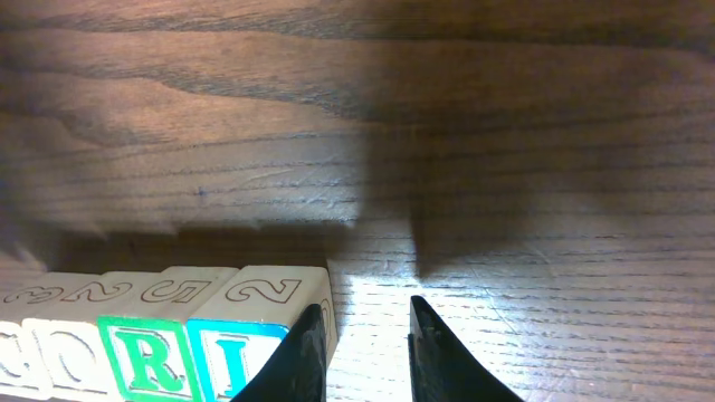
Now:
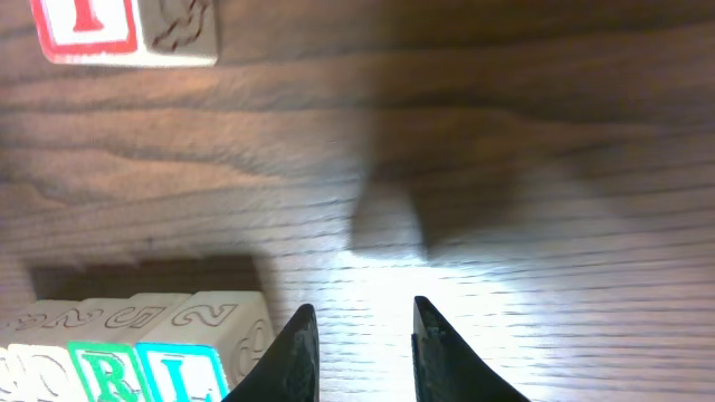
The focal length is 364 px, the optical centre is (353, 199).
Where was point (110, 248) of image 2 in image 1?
[148, 201]
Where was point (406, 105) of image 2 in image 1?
[560, 38]
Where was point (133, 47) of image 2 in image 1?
out of view
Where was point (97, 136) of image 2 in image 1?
[150, 62]
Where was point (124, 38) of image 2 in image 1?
out of view
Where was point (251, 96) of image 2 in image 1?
[359, 18]
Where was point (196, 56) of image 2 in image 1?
out of view
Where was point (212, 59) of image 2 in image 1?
out of view
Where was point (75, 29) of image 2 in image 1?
out of view
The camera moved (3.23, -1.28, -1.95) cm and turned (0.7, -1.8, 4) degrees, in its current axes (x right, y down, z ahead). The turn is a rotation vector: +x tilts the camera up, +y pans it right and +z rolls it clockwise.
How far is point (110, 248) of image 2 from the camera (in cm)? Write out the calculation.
Same point in image 1: (148, 201)
Lens distortion: small
With the camera's turn undone = (148, 201) rotated by (-0.7, 1.8, -4) degrees = (164, 219)
Shift in x = 164 - 110 = 54 px
Pixels from centre = 164 - 353 = -189 px
Depth = (focal length * move right - pixels from centre * move ahead) / shift = (364 * 3.23 - (-189) * (-1.95)) / 54 = (1175.72 - 368.55) / 54 = 807.17 / 54 = 14.9 cm
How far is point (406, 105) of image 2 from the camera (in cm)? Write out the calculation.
Same point in image 1: (560, 38)
Lens distortion: small
With the camera's turn undone = (560, 38) rotated by (-0.7, 1.8, -4) degrees = (562, 26)
Shift in x = 562 - 406 = 156 px
Pixels from centre = 562 - 353 = 209 px
Depth = (focal length * move right - pixels from centre * move ahead) / shift = (364 * 3.23 - 209 * (-1.95)) / 156 = (1175.72 - (-407.55)) / 156 = 1583.27 / 156 = 10.1 cm
